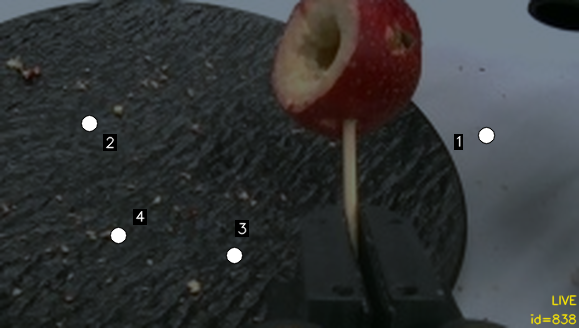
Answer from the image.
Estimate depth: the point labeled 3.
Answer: ~189 mm.
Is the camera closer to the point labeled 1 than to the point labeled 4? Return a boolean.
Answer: False
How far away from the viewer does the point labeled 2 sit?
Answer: ~222 mm.
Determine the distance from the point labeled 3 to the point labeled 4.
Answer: ~40 mm.
